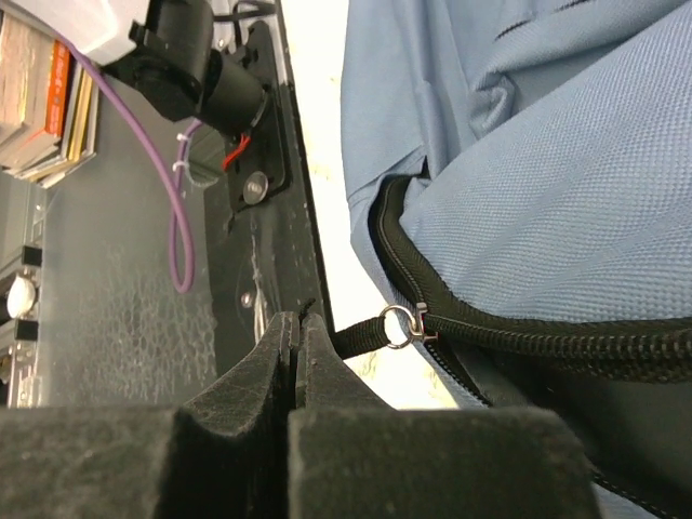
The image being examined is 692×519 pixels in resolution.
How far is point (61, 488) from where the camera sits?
0.03 meters

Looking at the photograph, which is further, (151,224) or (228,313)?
(151,224)

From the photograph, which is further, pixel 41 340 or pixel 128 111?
pixel 41 340

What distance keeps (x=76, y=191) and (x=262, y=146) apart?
1.322ft

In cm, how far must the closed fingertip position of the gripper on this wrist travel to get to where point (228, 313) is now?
28.1

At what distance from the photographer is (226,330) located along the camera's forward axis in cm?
40.9

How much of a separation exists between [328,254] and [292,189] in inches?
2.87

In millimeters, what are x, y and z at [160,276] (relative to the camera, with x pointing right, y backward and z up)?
(-198, -490, -18)

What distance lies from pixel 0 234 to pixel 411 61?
196.9 cm

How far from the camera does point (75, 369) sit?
559 millimetres

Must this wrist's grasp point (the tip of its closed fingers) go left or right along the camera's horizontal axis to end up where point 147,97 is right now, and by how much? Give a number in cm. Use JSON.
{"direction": "left", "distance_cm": 14.5}

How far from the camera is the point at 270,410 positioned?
7.5cm

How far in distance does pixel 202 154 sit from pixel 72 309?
0.965 feet

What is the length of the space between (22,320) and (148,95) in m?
0.47

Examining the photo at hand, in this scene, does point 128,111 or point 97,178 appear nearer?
point 128,111

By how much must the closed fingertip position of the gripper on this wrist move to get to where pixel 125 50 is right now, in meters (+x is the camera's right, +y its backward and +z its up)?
(-0.142, -0.175, 0.168)

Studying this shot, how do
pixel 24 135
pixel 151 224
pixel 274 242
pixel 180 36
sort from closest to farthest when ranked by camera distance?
pixel 180 36 < pixel 274 242 < pixel 151 224 < pixel 24 135

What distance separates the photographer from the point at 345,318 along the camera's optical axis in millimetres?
343

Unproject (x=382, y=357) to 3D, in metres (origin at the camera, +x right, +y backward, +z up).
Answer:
(0.024, -0.318, -0.066)

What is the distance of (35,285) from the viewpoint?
26.48 inches

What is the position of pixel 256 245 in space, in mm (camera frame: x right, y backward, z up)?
(-79, -410, 12)

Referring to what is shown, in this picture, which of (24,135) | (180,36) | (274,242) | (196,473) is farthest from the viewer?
(24,135)

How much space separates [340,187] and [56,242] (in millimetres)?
517

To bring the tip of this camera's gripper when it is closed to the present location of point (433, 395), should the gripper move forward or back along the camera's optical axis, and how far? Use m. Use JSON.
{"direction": "forward", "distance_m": 0.144}

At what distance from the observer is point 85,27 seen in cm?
30.6

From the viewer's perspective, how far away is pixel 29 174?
0.68 metres

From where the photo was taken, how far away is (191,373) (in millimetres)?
425
